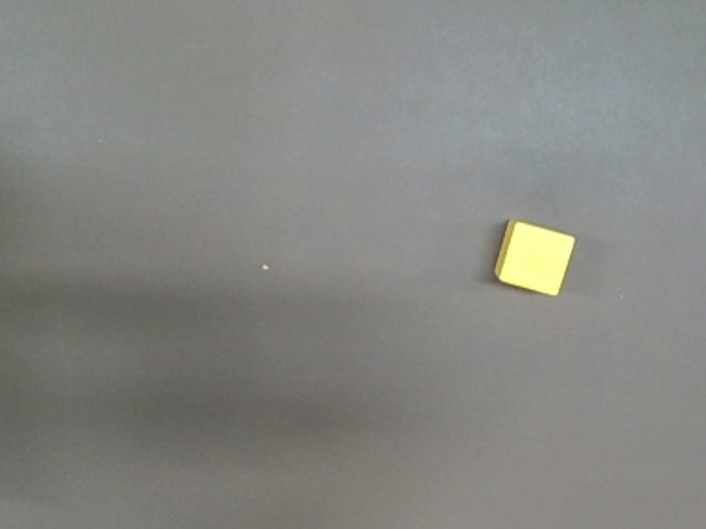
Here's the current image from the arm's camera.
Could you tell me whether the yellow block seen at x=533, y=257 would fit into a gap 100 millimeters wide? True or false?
true
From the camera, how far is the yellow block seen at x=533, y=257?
Roughly 0.573 meters from the viewpoint.
